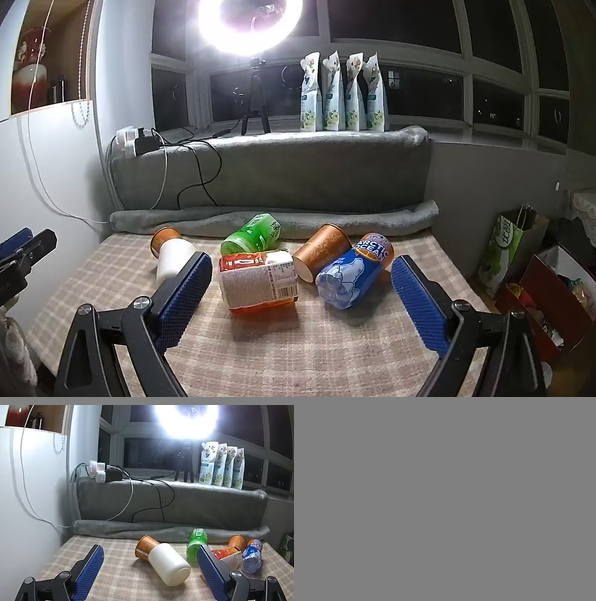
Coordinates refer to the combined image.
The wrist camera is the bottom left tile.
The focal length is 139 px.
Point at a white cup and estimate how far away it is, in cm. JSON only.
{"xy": [169, 564], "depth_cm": 28.6}
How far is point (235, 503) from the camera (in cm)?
48.8
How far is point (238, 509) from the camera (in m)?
0.496
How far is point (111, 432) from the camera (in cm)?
99.9
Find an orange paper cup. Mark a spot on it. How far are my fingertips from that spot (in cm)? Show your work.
Where the fingertips would meet: at (150, 545), depth ≈ 13.1 cm
Orange paper cup: at (145, 546), depth ≈ 35.9 cm
Ahead = object depth − fingertip depth = 35.9 − 13.1 = 22.8 cm
Right of the fingertips ≈ -1.2 cm
Down from the fingertips ≈ 6.6 cm
Distance = √(ahead² + right² + down²) = √(22.8² + (-1.2)² + 6.6²) = 23.8 cm
